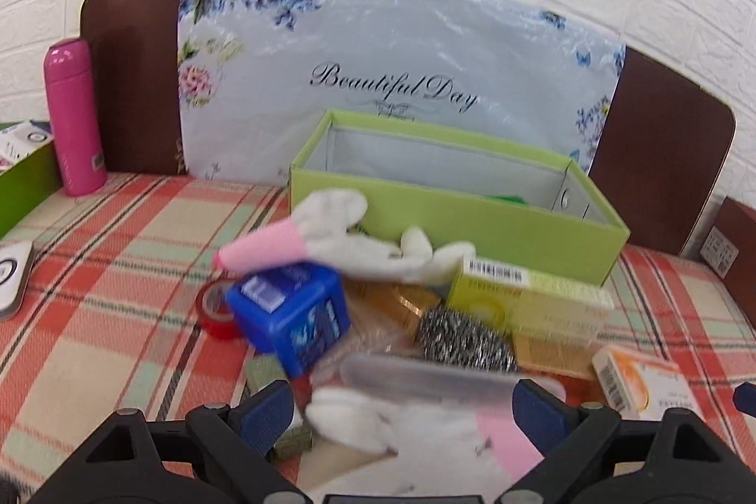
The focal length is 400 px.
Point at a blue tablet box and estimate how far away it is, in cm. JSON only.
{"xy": [291, 309], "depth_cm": 21.7}
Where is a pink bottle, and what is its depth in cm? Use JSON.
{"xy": [86, 143], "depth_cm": 34.6}
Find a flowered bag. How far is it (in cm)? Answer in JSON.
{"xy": [276, 43], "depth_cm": 33.7}
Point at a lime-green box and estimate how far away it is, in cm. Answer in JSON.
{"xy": [381, 163], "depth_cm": 42.1}
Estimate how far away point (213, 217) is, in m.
0.363
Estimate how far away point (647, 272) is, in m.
0.420
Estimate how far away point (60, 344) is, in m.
0.215
